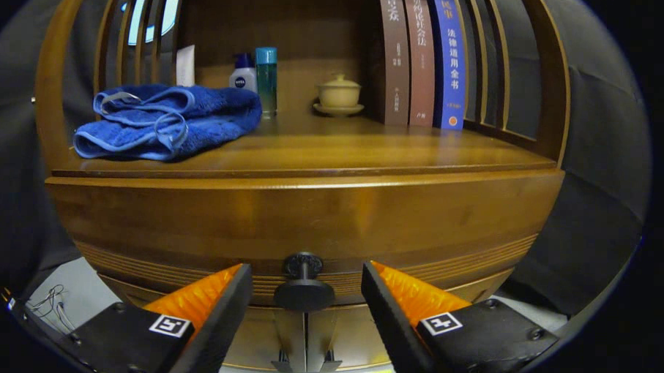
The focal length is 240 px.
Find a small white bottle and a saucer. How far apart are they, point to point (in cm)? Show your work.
Small white bottle: at (241, 80), depth ≈ 38.5 cm
Saucer: at (336, 110), depth ≈ 37.2 cm
Gap in the image plane ≈ 17.9 cm
Depth gap = 38.5 - 37.2 = 1.3 cm
Straight-line distance = √(gap in the image plane² + depth gap²) = √(17.9² + 1.3²) = 17.9 cm
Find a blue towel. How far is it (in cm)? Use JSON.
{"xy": [167, 121], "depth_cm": 17.5}
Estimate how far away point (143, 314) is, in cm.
6.1
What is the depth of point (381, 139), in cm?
22.2
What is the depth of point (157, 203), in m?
0.130
